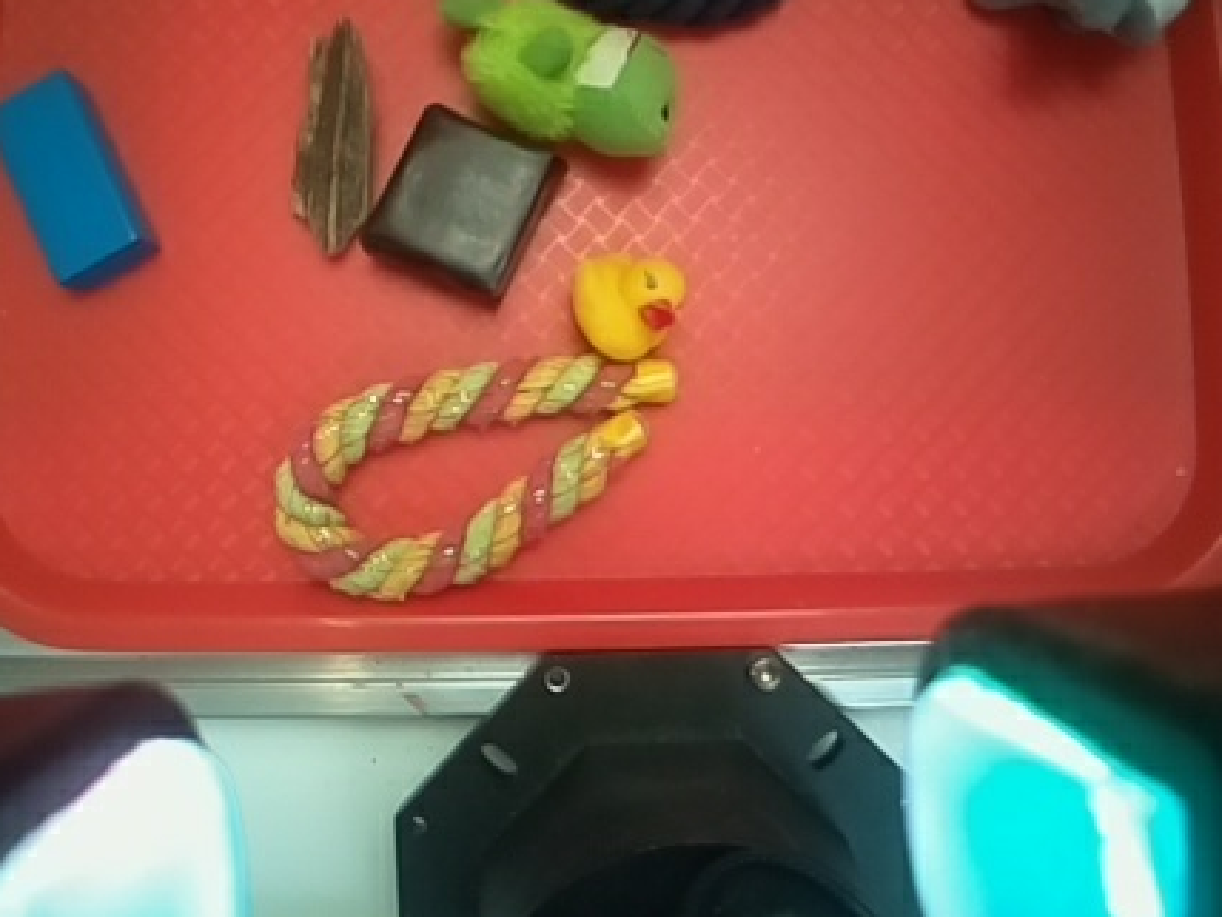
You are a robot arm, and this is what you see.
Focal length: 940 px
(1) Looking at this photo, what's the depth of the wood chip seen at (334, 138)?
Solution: 27.8 centimeters
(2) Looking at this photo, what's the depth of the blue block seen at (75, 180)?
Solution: 26.9 centimeters
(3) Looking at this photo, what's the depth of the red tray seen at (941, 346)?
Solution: 28.1 centimeters
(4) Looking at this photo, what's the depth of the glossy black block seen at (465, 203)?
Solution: 26.4 centimeters
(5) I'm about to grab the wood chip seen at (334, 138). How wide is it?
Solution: 2.3 centimeters
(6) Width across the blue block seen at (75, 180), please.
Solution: 3.2 centimeters
